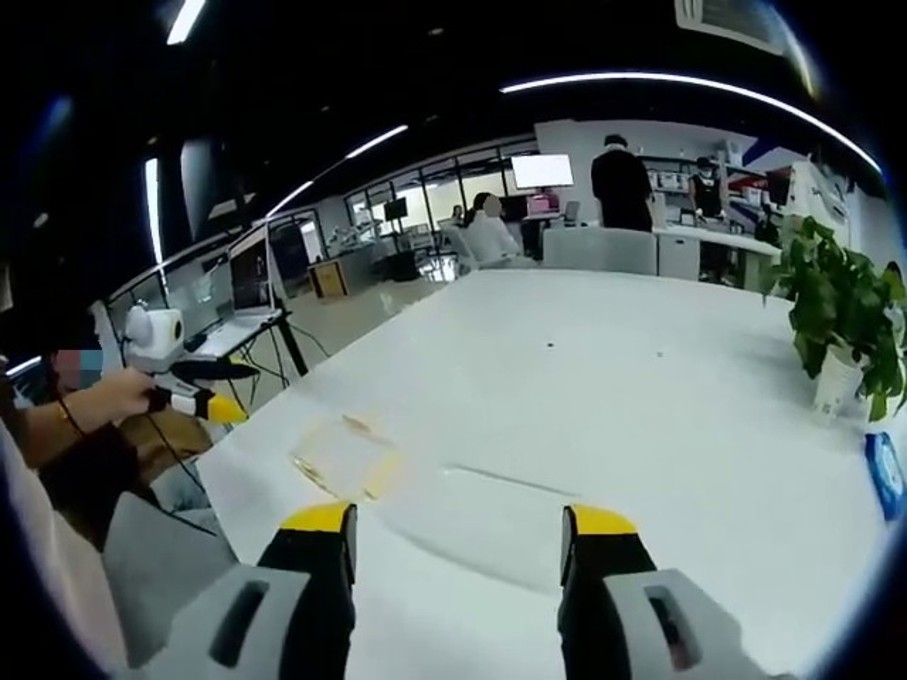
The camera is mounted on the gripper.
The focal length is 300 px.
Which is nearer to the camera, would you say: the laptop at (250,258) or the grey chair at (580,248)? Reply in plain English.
Going with the laptop.
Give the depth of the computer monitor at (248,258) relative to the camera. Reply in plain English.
Maybe 64.5 centimeters.
